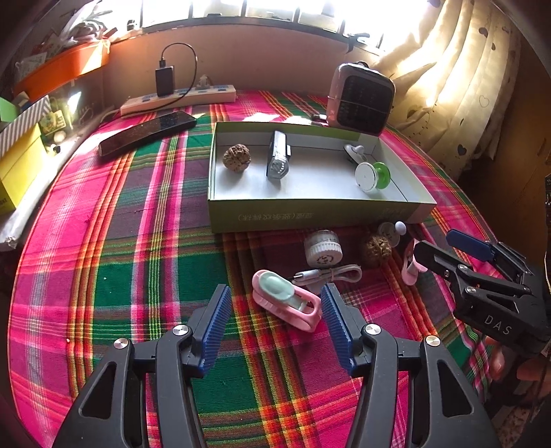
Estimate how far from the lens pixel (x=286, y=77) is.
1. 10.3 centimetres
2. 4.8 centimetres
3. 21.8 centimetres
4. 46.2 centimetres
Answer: 4
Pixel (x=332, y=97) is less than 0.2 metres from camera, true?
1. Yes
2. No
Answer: 2
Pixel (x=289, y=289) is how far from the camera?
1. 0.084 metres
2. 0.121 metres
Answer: 2
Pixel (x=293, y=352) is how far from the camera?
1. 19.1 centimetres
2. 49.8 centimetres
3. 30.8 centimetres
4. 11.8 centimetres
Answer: 4
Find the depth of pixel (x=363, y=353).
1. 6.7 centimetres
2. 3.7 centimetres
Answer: 1
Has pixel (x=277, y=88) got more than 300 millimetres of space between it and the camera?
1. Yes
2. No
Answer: 1
